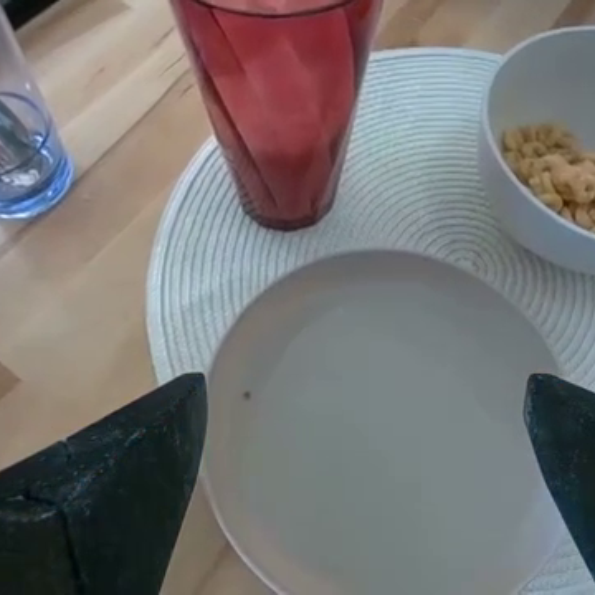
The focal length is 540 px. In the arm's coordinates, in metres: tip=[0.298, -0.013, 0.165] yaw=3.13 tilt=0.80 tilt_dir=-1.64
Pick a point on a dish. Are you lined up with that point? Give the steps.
Dish: at (382, 397)
Where the gripper would land if lowered vertically: (319, 493)
Gap right in the image ≈ 0.032 m
Gap up in the image ≈ 0.048 m
Image right, in the arm's axes = (cos(yaw), sin(yaw)) = (cos(3.13), sin(3.13)) = (-1.000, 0.012)
Image up, in the arm's axes = (-sin(yaw), cos(yaw)) = (-0.012, -1.000)
Move = gap right · image right + gap up · image up = 0.032 · (-1.000, 0.012) + 0.048 · (-0.012, -1.000) = (-0.033, -0.048) m
New position = tip + move = (0.298, -0.013) + (-0.033, -0.048) = (0.265, -0.061) m
Distance to move = √((-0.033)² + (-0.048)²) = 0.058 m
Lined up (within 0.02 m)? 0.058 ≥ 0.02, so no
